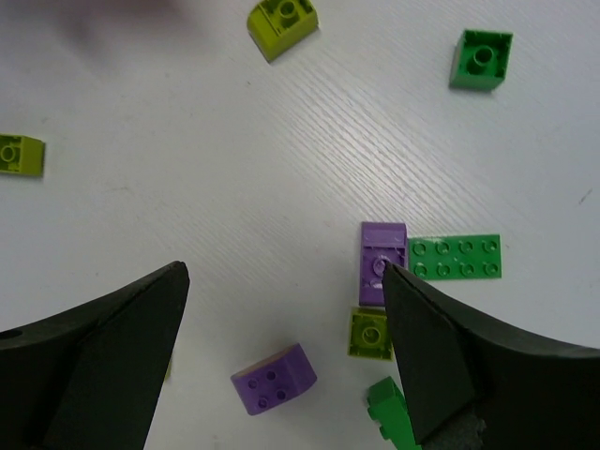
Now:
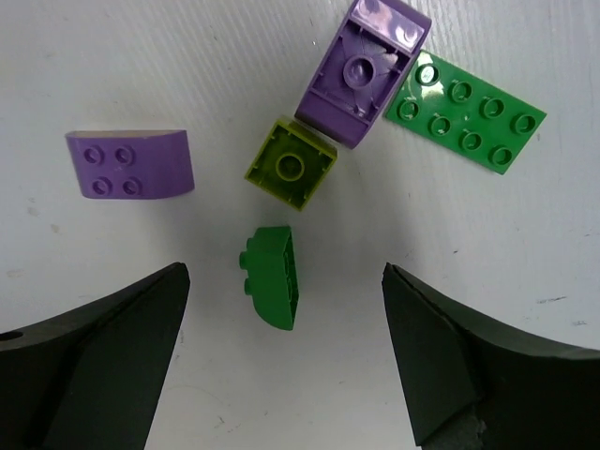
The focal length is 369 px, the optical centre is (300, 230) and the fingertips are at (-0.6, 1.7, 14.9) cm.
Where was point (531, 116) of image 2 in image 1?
[491, 240]
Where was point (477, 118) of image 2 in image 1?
[462, 256]
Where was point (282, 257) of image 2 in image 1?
[396, 399]
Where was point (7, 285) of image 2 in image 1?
out of view
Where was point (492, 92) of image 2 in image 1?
[461, 238]
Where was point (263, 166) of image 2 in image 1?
[356, 342]
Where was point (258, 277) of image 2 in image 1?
[387, 421]
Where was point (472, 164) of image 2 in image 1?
[478, 280]
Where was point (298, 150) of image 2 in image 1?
[371, 323]
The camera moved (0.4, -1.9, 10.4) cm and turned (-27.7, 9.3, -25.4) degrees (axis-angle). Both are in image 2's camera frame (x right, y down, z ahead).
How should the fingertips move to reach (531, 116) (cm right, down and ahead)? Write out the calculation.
Same point in image 1: (491, 240)
Lens distortion: small
With the camera's turn undone = (491, 240) rotated by (27.7, -9.3, 25.4) degrees = (446, 133)
Parallax in x = 446 - 531 = -85 px
Pixels from centre = 446 - 300 = 146 px
Depth = (focal length * move right - pixels from centre * move ahead) / parallax = (369 * 0.4 - 146 * 10.4) / (-85) = (147.6 - 1518.4) / (-85) = -1370.8 / (-85) = 16.1 cm
Right of the camera = (x - centre x) * depth / focal length = (531 - 300) * 16.1 / 369 = 10.1 cm
Down from the camera = (y - centre y) * depth / focal length = (116 - 230) * 16.1 / 369 = -5.0 cm
From the fingertips = (right, down, depth) - fingertips = (10.1, -5.0, 16.1) - (-0.6, 1.7, 14.9) = (10.7, -6.7, 1.2) cm
Between the fingers? no
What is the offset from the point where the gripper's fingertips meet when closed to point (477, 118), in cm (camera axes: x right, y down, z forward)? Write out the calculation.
Same point in image 1: (462, 256)
Lens distortion: small
With the camera's turn undone = (462, 256) rotated by (27.7, -9.3, 25.4) degrees = (414, 135)
Parallax in x = 414 - 477 = -63 px
Pixels from centre = 414 - 300 = 114 px
Depth = (focal length * move right - pixels from centre * move ahead) / parallax = (369 * 0.4 - 114 * 10.4) / (-63) = (147.6 - 1185.6) / (-63) = -1038 / (-63) = 16.5 cm
Right of the camera = (x - centre x) * depth / focal length = (477 - 300) * 16.5 / 369 = 7.9 cm
Down from the camera = (y - centre y) * depth / focal length = (118 - 230) * 16.5 / 369 = -5.0 cm
From the fingertips = (right, down, depth) - fingertips = (7.9, -5.0, 16.5) - (-0.6, 1.7, 14.9) = (8.5, -6.7, 1.6) cm
Between the fingers? no
